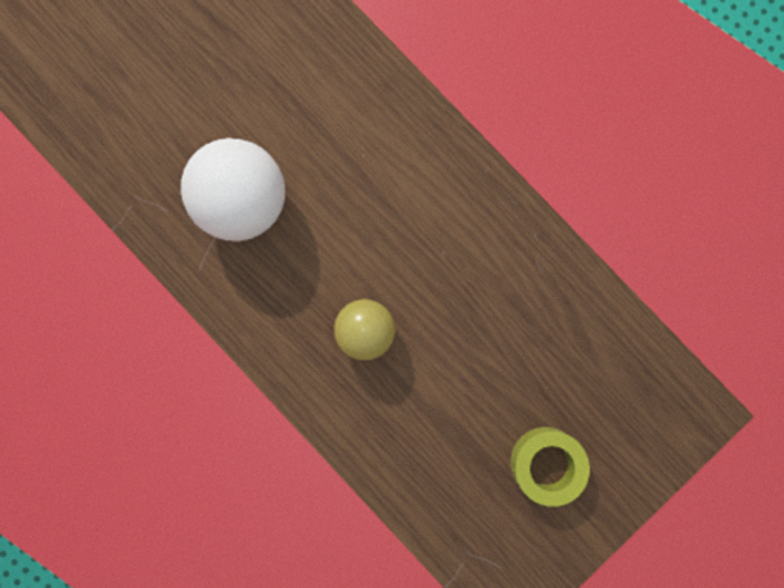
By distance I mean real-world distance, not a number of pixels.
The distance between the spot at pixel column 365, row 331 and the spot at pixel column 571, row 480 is 18.0 centimeters.
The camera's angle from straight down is 3 deg.
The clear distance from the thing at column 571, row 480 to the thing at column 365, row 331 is 11.7 centimeters.
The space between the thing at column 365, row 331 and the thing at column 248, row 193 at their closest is 7.6 centimeters.
